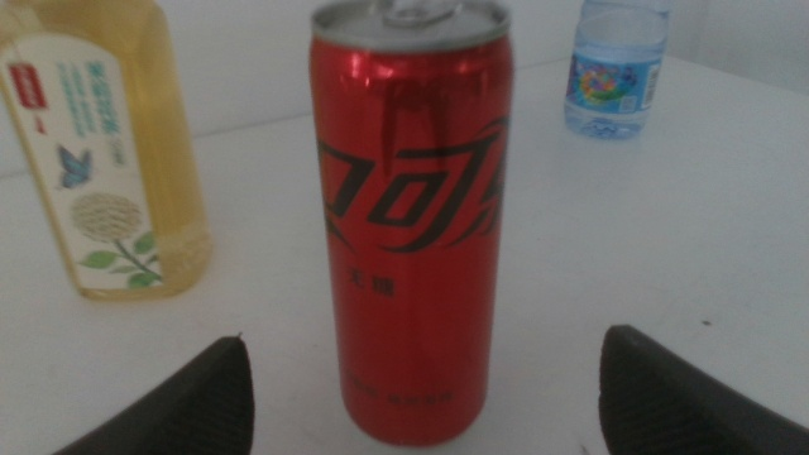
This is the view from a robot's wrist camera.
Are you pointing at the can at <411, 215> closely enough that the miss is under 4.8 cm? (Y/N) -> Y
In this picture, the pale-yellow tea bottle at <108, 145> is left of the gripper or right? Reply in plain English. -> My answer: left.
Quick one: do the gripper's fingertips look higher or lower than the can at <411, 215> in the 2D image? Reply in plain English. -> The gripper's fingertips are lower in the 2D image.
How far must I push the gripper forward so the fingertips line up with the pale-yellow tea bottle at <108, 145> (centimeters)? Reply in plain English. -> 12.5 cm or so.
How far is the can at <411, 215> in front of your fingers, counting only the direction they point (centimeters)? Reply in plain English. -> 4.0 cm ahead.
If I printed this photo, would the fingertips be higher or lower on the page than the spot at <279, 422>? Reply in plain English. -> The fingertips are higher in the photo.
